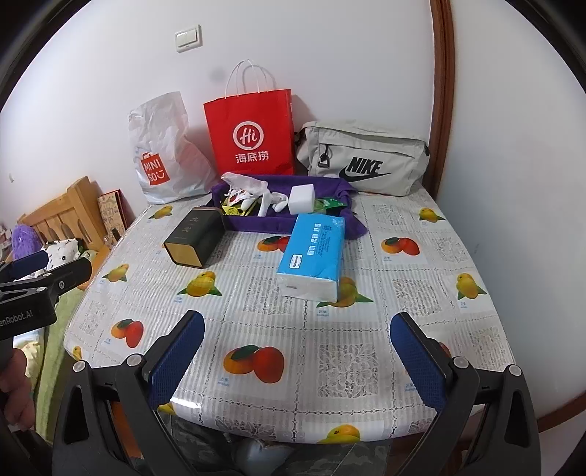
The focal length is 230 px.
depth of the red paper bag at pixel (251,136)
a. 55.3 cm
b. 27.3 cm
a
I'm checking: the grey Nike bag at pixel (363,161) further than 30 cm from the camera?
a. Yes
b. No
a
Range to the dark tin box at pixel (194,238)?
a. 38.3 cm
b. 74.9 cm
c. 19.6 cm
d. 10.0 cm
a
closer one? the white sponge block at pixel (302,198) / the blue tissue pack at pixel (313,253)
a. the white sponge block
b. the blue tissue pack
b
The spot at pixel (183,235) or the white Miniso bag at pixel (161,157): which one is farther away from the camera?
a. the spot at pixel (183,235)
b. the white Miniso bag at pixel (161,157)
b
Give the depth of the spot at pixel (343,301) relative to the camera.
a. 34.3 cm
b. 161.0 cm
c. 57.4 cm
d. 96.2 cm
a
